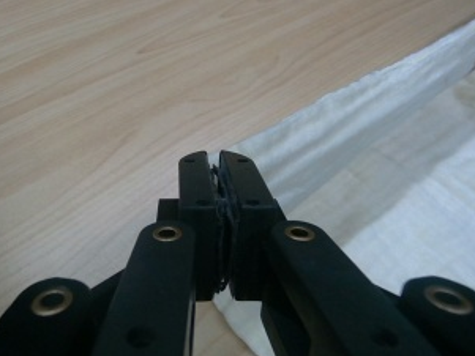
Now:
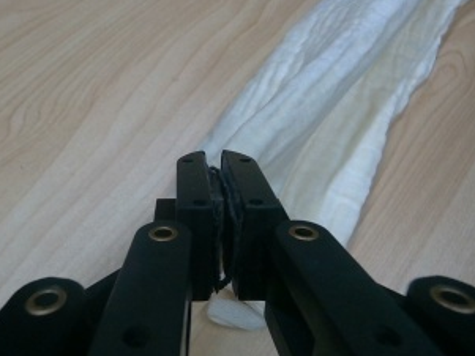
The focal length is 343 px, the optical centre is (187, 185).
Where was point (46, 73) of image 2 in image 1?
hidden
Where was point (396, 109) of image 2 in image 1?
out of view
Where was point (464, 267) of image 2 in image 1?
out of view
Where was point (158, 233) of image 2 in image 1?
on the gripper
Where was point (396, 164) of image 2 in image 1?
out of view
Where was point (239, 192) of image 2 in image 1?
on the gripper
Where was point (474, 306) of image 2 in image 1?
on the gripper
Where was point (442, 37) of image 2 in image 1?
out of view
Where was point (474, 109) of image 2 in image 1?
out of view
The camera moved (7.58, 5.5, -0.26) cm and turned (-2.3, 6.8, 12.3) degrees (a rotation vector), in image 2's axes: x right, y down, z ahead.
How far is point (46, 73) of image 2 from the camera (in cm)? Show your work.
Match in image 1: hidden, so can't triangulate
Depth by eye: about 20.1 cm
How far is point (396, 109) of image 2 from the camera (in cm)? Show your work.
Match in image 1: out of view, so can't triangulate
Depth by eye: about 18.6 cm
